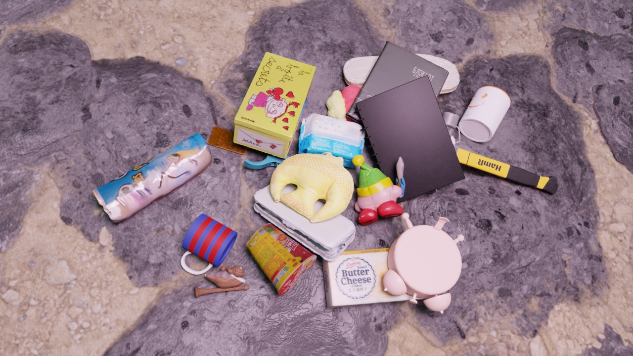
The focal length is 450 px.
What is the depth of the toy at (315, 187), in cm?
89.0
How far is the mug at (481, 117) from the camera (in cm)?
104.9
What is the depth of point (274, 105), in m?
0.918
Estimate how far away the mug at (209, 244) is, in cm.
86.4
